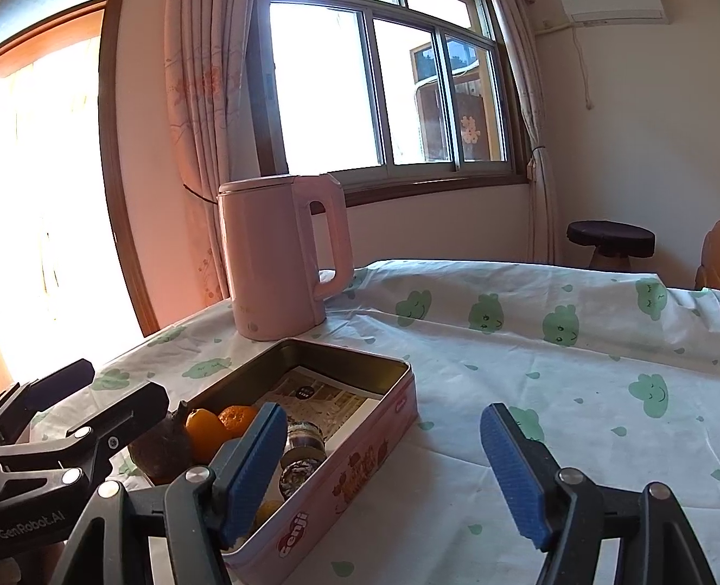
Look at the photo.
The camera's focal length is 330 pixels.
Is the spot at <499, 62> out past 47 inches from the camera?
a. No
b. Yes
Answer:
b. Yes
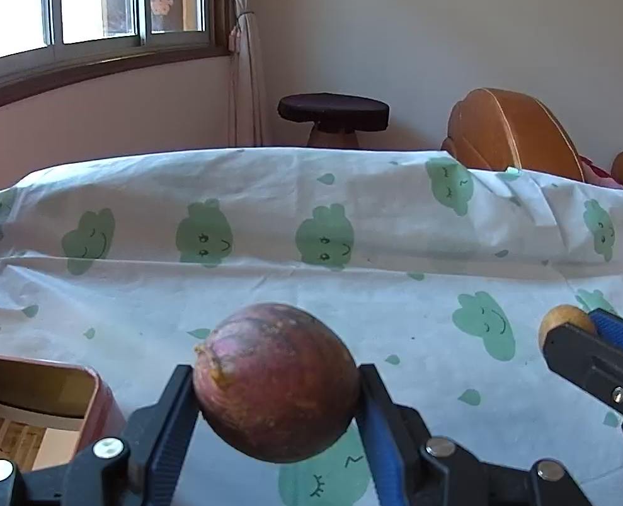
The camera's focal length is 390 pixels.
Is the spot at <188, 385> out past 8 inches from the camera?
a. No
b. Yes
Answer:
a. No
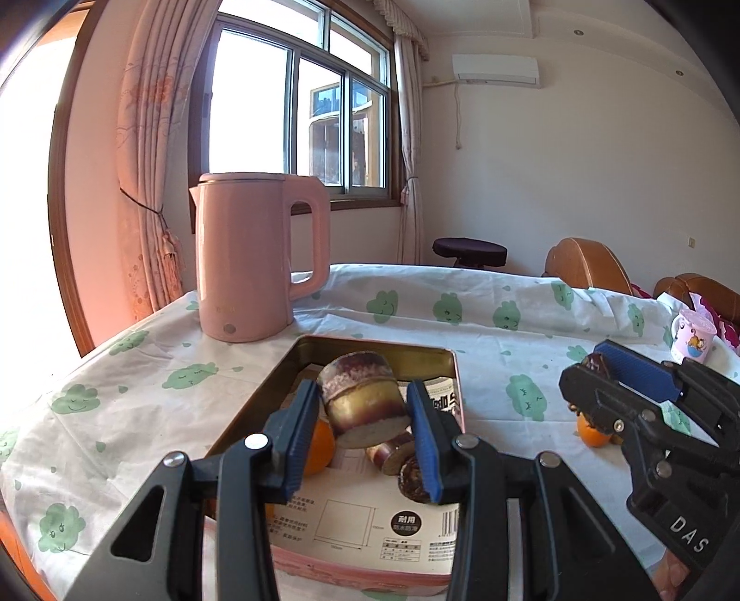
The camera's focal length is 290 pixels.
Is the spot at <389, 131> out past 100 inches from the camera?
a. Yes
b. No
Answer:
b. No
